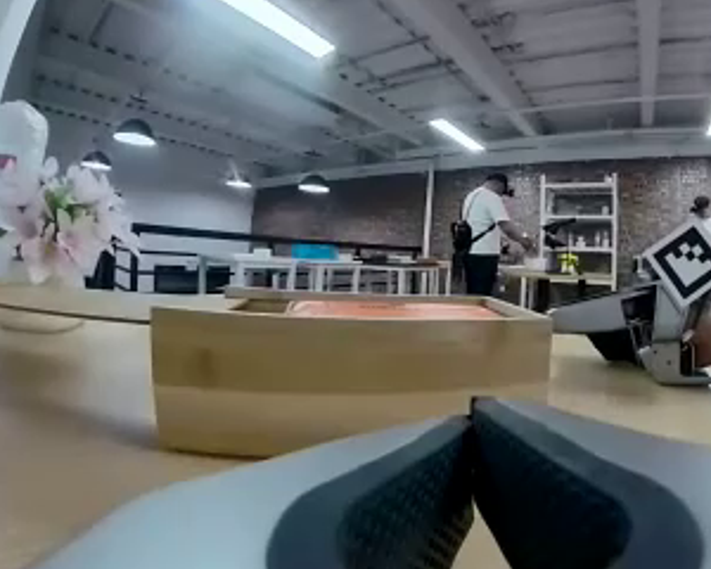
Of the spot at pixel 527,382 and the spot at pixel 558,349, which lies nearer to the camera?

The spot at pixel 527,382

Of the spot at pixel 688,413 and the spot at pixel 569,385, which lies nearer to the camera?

The spot at pixel 688,413

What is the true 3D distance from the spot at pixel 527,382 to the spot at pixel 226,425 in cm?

17.9 cm

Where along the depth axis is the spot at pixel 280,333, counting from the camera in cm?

19.5 cm

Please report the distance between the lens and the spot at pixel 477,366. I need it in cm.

20.6 cm

